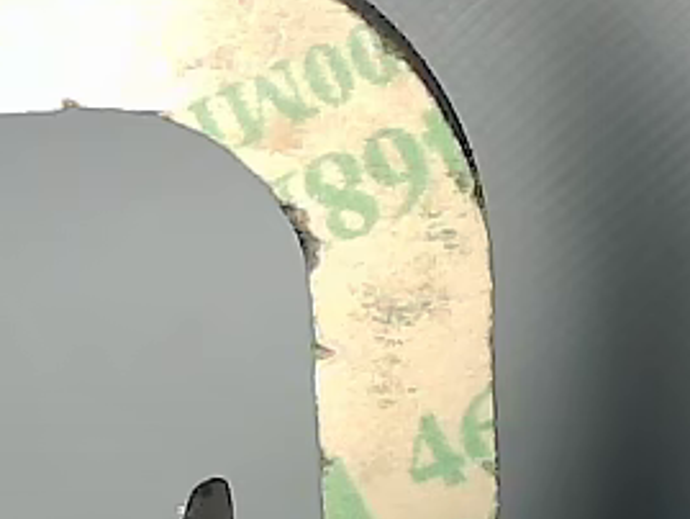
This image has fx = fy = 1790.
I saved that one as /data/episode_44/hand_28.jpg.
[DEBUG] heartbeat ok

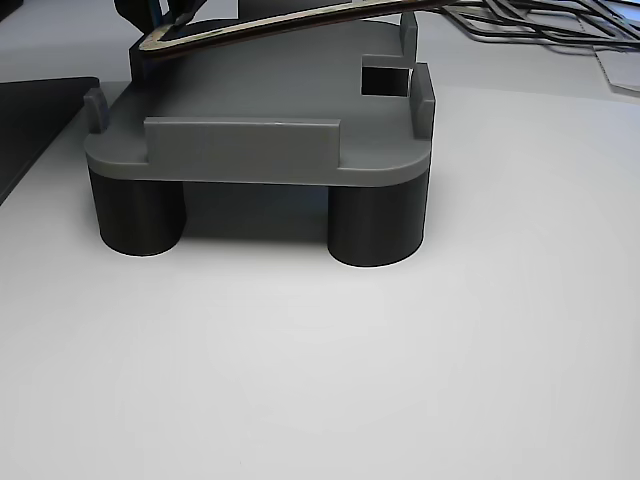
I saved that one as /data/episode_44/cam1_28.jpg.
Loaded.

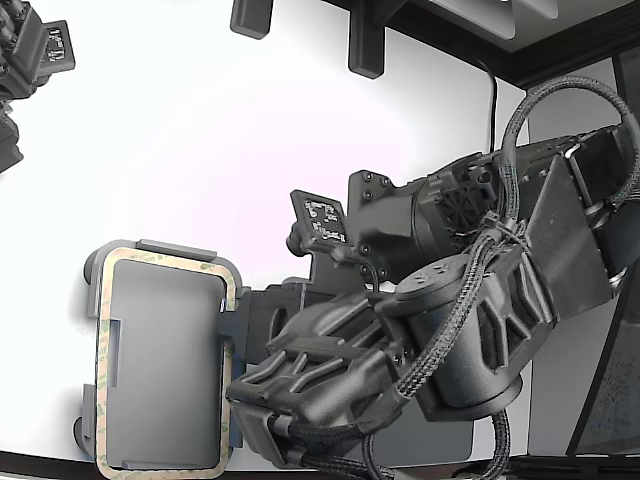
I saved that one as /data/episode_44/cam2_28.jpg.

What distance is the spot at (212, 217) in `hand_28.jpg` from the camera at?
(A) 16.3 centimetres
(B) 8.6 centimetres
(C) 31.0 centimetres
(A)
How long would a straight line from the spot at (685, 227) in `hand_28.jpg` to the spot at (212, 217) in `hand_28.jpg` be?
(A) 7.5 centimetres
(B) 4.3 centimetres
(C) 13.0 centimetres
(B)
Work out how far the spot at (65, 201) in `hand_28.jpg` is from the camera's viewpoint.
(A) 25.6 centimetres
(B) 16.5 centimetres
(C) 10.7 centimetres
(B)
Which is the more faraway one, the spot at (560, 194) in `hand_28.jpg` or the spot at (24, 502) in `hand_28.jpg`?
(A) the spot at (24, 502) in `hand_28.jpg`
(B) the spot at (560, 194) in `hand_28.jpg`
(A)
